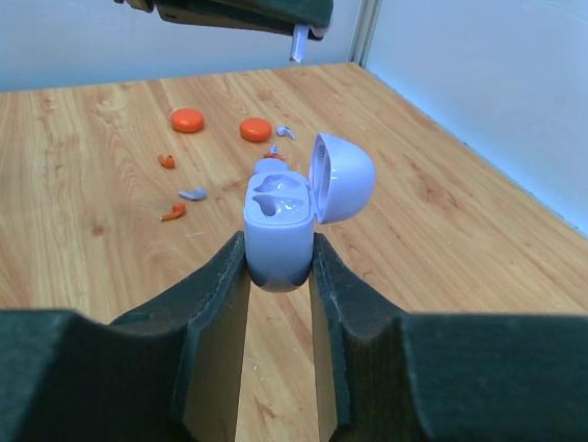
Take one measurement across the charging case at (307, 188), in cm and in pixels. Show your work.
Actual size ≈ 4.6 cm
Edges: (247, 264), (346, 141)
Size in the image = sqrt((346 - 247)^2 + (264 - 141)^2) = 158 px
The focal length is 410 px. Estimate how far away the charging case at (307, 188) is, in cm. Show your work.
Depth = focal length * actual size / size in the image = 410 * 4.6 / 158 = 11.9 cm
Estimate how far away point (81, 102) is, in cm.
63.0
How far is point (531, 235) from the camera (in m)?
0.546
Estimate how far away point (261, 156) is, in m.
0.592
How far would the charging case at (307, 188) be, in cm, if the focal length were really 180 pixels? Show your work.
Depth = focal length * actual size / size in the image = 180 * 4.6 / 158 = 5.2 cm
